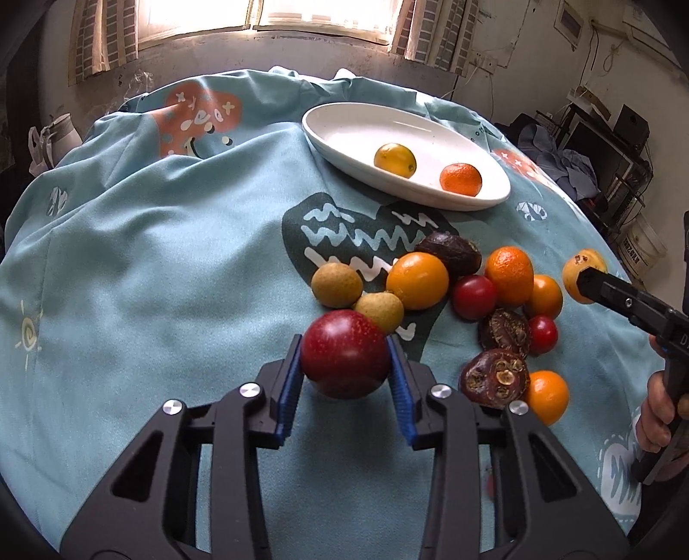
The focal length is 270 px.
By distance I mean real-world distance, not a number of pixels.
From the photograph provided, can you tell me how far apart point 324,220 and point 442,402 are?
14.4 cm

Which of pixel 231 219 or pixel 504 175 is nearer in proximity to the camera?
pixel 231 219

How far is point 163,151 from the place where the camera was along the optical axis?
212 millimetres

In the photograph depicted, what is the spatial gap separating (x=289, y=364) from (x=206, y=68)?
1146mm

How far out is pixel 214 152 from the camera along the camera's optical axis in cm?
23.3

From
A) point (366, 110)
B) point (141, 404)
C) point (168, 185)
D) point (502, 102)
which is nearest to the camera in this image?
point (141, 404)

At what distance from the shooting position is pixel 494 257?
17.0 centimetres

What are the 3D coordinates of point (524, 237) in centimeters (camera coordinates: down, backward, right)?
(-4.0, -24.5, 20.1)

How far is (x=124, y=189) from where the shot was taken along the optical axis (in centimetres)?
14.6

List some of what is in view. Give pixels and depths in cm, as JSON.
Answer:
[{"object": "dark red round fruit", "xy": [345, 351], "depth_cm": 9.7}, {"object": "white oval plate", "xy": [345, 125], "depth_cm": 31.9}, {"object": "small yellow citrus", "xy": [395, 161], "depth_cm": 21.8}, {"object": "mandarin", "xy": [460, 179], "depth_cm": 22.7}]

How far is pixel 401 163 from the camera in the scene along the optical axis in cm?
21.8

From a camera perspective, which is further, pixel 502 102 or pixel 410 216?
pixel 502 102

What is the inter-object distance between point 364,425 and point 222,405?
75 mm

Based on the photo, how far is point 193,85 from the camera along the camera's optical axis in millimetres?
225

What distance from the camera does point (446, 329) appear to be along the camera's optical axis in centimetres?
16.0

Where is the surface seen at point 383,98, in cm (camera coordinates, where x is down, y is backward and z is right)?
(-30.3, -38.2, 6.6)

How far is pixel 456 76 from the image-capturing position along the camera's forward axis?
90.3cm

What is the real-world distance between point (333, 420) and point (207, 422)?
2.65 inches
